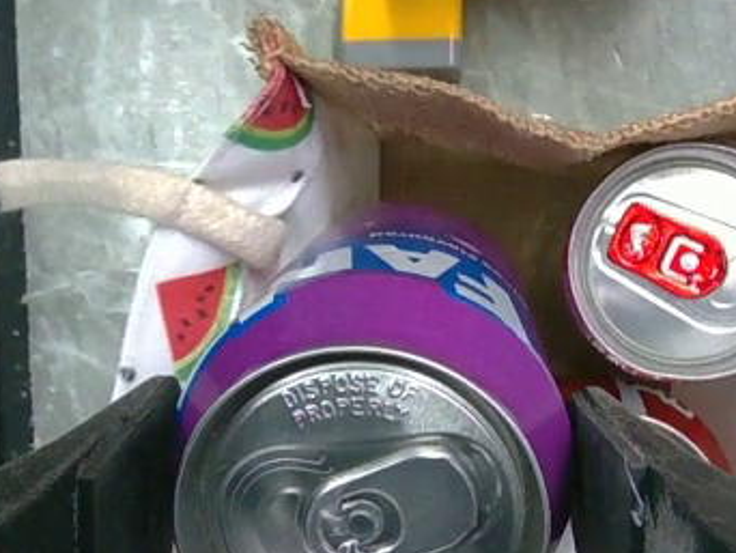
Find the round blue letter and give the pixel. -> Not in this picture.
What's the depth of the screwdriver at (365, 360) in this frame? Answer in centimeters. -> No screwdriver in this image.
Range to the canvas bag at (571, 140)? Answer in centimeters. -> Approximately 16.9 centimeters.
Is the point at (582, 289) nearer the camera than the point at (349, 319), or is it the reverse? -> The point at (349, 319).
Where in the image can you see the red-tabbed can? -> (694, 261)
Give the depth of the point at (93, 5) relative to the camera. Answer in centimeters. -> Approximately 34.4 centimeters.
